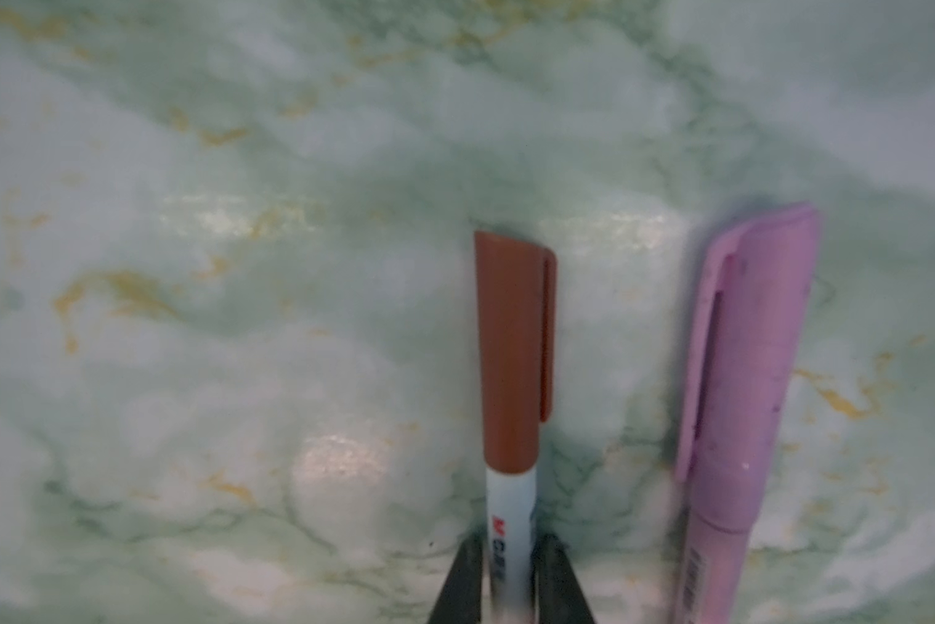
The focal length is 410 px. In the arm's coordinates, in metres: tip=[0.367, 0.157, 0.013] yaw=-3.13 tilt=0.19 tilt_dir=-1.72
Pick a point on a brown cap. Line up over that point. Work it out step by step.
Brown cap: pixel (513, 348)
Where the gripper would land: (503, 550)
Gap right in the image ≈ 0.002 m
Gap up in the image ≈ 0.052 m
Image right, in the arm's axes = (cos(yaw), sin(yaw)) = (cos(-3.13), sin(-3.13)) = (-1.000, -0.012)
Image up, in the arm's axes = (-sin(yaw), cos(yaw)) = (0.012, -1.000)
Move = gap right × image right + gap up × image up = 0.002 × (-1.000, -0.012) + 0.052 × (0.012, -1.000) = (-0.001, -0.052) m
Target = tip + move = (0.367, 0.157) + (-0.001, -0.052) = (0.366, 0.105) m
Length of the move = √((-0.001)² + (-0.052)²) = 0.052 m
Lined up to begin with (within 0.02 m)? 0.052 ≥ 0.02, so no
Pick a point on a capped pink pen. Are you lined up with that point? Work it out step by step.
Capped pink pen: pixel (735, 412)
Where the gripper would land: (503, 550)
Gap right in the image ≈ 0.042 m
Gap up in the image ≈ 0.040 m
Image right, in the arm's axes = (cos(yaw), sin(yaw)) = (cos(-3.13), sin(-3.13)) = (-1.000, -0.012)
Image up, in the arm's axes = (-sin(yaw), cos(yaw)) = (0.012, -1.000)
Move = gap right × image right + gap up × image up = 0.042 × (-1.000, -0.012) + 0.040 × (0.012, -1.000) = (-0.042, -0.041) m
Target = tip + move = (0.367, 0.157) + (-0.042, -0.041) = (0.325, 0.116) m
Length of the move = √((-0.042)² + (-0.041)²) = 0.059 m
Lined up (within 0.02 m)? 0.059 ≥ 0.02, so no
